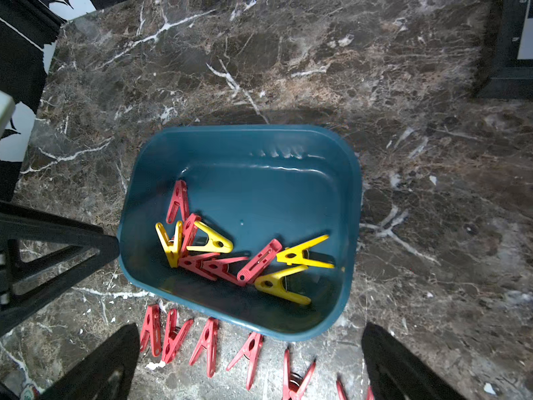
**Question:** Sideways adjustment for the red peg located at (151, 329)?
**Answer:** Should be 4.9 inches to the left.

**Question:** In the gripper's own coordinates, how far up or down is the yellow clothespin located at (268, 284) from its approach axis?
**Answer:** For the arm to point straight at the yellow clothespin located at (268, 284), its up/down shift in the end effector's frame is 3.5 inches down.

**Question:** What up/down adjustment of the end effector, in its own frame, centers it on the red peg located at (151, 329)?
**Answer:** The TCP, moving up or down in gripper coordinates to center on the red peg located at (151, 329), needs to go 6.6 inches down.

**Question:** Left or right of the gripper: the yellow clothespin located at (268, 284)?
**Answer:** Easy: right.

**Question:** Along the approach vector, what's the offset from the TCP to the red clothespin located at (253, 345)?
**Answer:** About 3.5 inches along the axis.

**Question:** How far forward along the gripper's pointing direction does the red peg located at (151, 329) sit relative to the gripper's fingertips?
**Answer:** That'd be 4.9 inches.

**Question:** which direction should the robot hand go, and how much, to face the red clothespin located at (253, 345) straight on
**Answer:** You'd go 0.1 inches to the right and 5.6 inches down.

